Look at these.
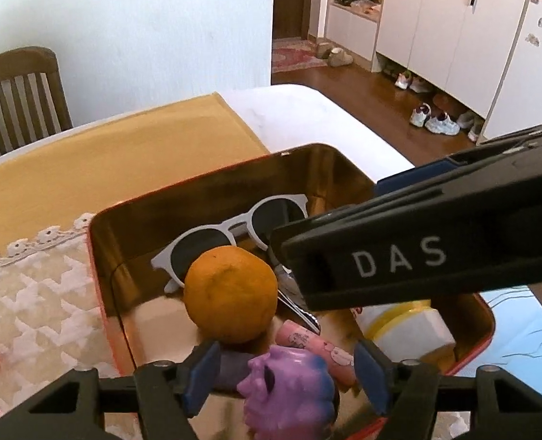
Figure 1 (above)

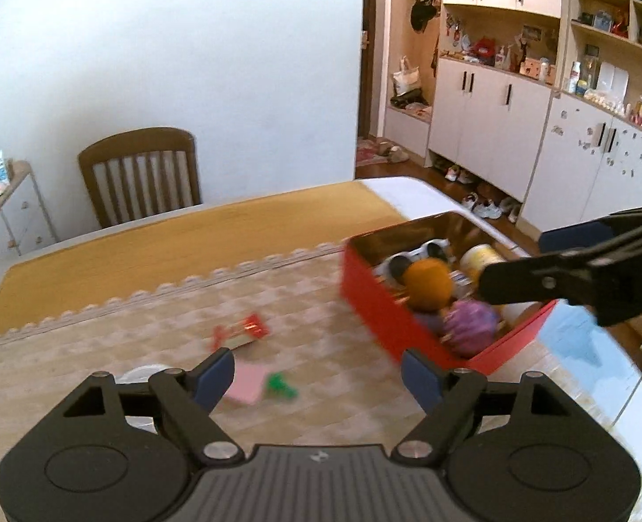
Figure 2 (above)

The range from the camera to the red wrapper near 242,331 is 11.6 inches.
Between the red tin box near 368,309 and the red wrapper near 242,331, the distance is 4.8 inches.
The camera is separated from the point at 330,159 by 52.7 inches.
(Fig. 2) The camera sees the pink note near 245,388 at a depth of 10.2 inches.
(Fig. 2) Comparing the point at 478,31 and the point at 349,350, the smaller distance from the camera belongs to the point at 349,350.
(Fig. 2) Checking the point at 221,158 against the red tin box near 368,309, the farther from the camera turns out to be the point at 221,158.
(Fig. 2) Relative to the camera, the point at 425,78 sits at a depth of 100.9 inches.
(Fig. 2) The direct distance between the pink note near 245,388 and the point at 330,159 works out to 47.5 inches.
